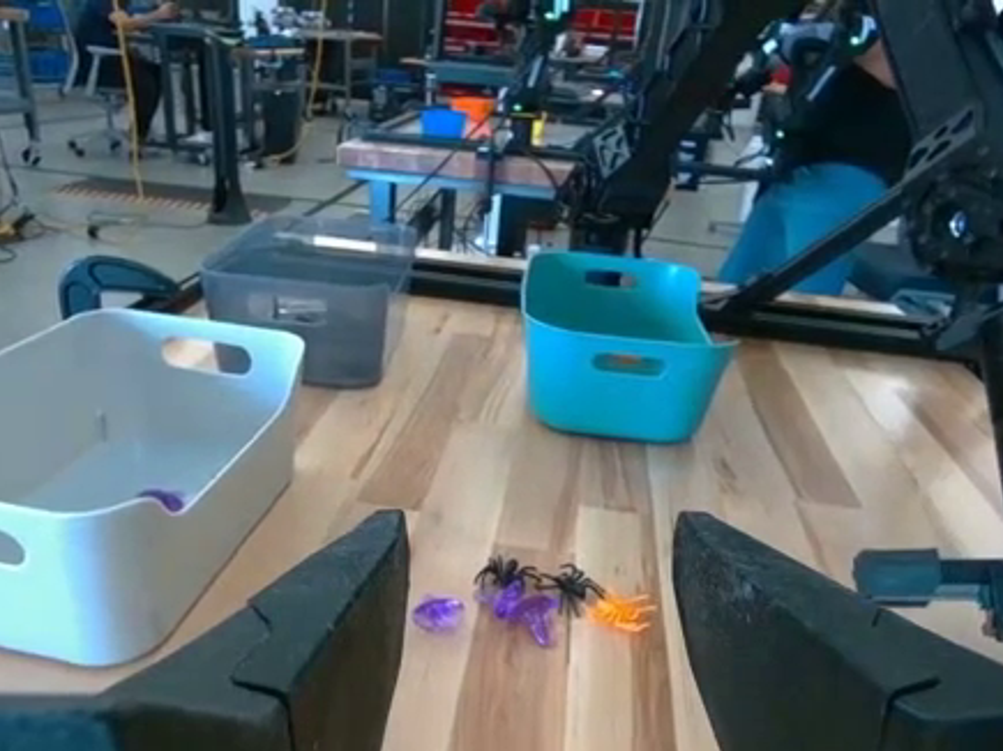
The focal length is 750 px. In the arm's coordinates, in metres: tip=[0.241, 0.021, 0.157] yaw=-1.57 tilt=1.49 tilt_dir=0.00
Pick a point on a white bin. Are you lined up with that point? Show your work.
White bin: at (1, 517)
Going straight down, the gripper lands: below the picture
Gap right in the picture ~ -0.177 m
Gap up in the picture ~ 0.133 m
Picture right, in the arm's axes = (cos(yaw), sin(yaw)) = (cos(-1.57), sin(-1.57)) = (0.001, -1.000)
Picture up, in the arm's axes = (-sin(yaw), cos(yaw)) = (1.000, 0.001)
Move = gap right * picture right + gap up * picture up = -0.177 * (0.001, -1.000) + 0.133 * (1.000, 0.001) = (0.133, 0.177) m
Target = tip + move = (0.241, 0.021) + (0.133, 0.177) = (0.374, 0.198) m
Distance to move = sqrt(0.133**2 + 0.177**2) = 0.221 m
Lined up (within 0.02 m)? 0.221 >= 0.02, so no
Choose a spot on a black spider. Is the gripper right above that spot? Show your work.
Black spider: at (570, 583)
Going straight down, the gripper lands: below the picture
Gap right in the picture ~ 0.044 m
Gap up in the picture ~ 0.213 m
Picture right, in the arm's axes = (cos(yaw), sin(yaw)) = (cos(-1.57), sin(-1.57)) = (0.001, -1.000)
Picture up, in the arm's axes = (-sin(yaw), cos(yaw)) = (1.000, 0.001)
Move = gap right * picture right + gap up * picture up = 0.044 * (0.001, -1.000) + 0.213 * (1.000, 0.001) = (0.213, -0.044) m
Target = tip + move = (0.241, 0.021) + (0.213, -0.044) = (0.454, -0.023) m
Distance to move = sqrt(0.213**2 + (-0.044)**2) = 0.217 m
Lined up (within 0.02 m)? 0.217 >= 0.02, so no
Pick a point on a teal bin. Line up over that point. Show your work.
Teal bin: at (626, 360)
Going straight down, the gripper lands: below the picture
Gap right in the picture ~ 0.092 m
Gap up in the picture ~ 0.382 m
Picture right, in the arm's axes = (cos(yaw), sin(yaw)) = (cos(-1.57), sin(-1.57)) = (0.001, -1.000)
Picture up, in the arm's axes = (-sin(yaw), cos(yaw)) = (1.000, 0.001)
Move = gap right * picture right + gap up * picture up = 0.092 * (0.001, -1.000) + 0.382 * (1.000, 0.001) = (0.382, -0.092) m
Target = tip + move = (0.241, 0.021) + (0.382, -0.092) = (0.623, -0.071) m
Distance to move = sqrt(0.382**2 + (-0.092)**2) = 0.393 m
Lined up already (within 0.02 m)? 0.393 >= 0.02, so no
